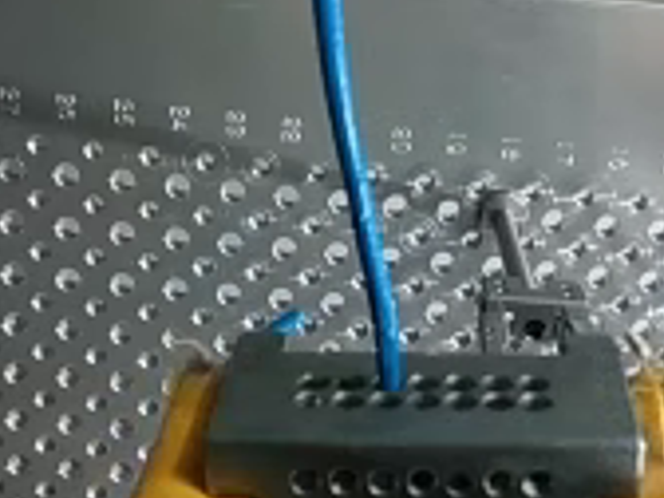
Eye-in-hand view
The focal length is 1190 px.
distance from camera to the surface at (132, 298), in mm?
That's 483 millimetres.
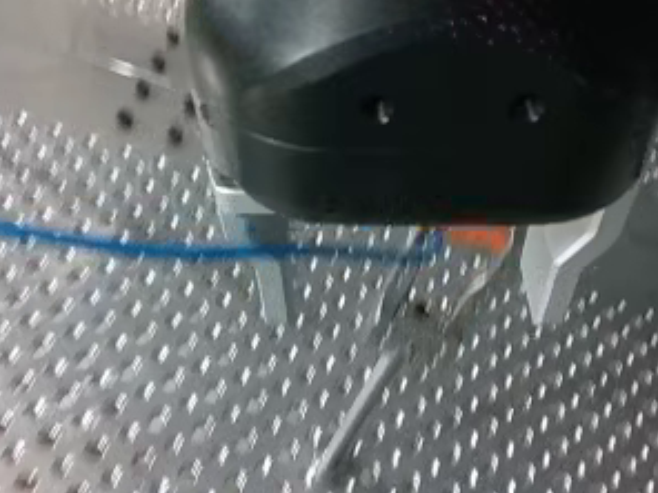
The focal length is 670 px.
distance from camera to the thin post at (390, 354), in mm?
That's 248 millimetres.
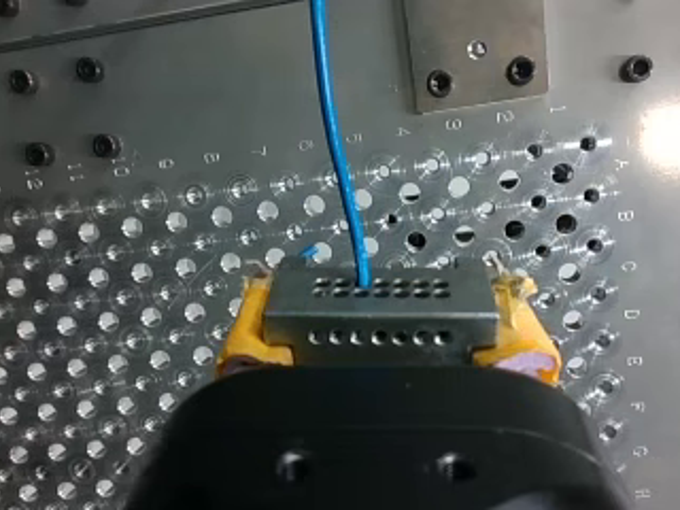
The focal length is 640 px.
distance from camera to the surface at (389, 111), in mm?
That's 260 millimetres.
